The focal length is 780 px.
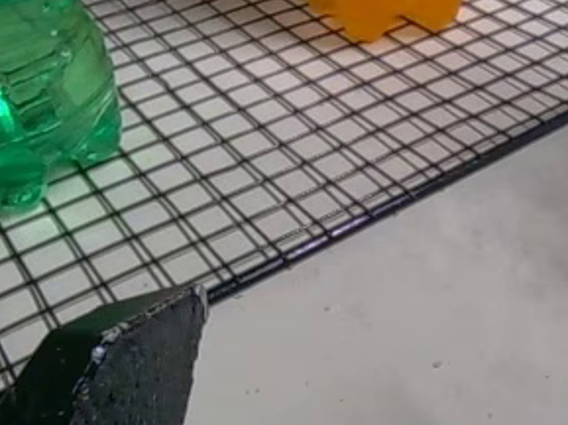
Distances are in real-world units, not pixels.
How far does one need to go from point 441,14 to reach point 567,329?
0.14 m

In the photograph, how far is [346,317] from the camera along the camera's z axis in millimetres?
179

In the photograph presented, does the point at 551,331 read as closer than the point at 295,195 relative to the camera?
Yes

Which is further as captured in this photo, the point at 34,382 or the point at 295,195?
the point at 295,195

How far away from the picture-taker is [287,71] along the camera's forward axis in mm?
274

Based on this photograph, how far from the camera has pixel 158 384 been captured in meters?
0.09

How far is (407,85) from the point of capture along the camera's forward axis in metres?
0.26

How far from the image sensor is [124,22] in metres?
0.32

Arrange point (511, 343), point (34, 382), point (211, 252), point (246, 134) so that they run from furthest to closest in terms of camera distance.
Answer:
point (246, 134) > point (211, 252) > point (511, 343) > point (34, 382)

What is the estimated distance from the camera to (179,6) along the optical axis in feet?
1.07

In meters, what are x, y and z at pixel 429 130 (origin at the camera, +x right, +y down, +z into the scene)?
(0.045, -0.025, 0.235)

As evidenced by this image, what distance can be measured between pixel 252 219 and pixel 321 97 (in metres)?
0.06

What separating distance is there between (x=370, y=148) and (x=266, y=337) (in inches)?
3.05

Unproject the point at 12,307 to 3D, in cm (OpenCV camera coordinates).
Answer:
(-6.6, 2.4, 20.0)

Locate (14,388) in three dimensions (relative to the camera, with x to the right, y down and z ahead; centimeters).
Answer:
(-2.4, 1.6, 7.4)

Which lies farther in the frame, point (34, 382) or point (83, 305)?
point (83, 305)

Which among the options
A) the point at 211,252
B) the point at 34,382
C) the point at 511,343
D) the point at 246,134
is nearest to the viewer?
the point at 34,382

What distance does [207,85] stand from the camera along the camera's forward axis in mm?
275

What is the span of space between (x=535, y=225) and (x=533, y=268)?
1.6cm

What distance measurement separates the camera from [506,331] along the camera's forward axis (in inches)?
6.65

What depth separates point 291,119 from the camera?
0.25 m

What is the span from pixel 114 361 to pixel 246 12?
0.25 metres

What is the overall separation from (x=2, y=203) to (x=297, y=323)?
0.10m
